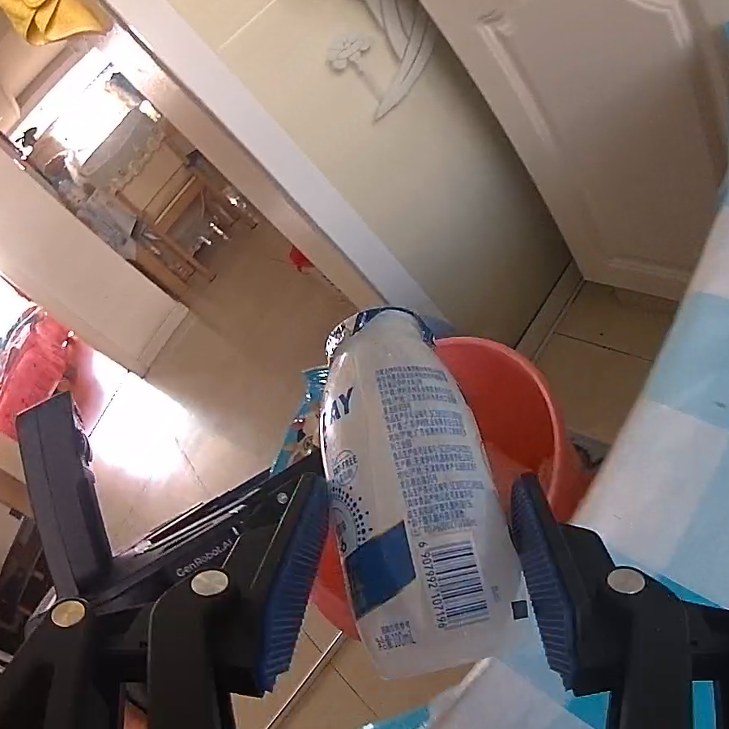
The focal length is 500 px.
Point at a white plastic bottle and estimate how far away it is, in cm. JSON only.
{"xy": [428, 558], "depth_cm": 9.5}
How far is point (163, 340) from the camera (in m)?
2.343
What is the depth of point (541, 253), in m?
0.921
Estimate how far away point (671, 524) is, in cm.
15.0
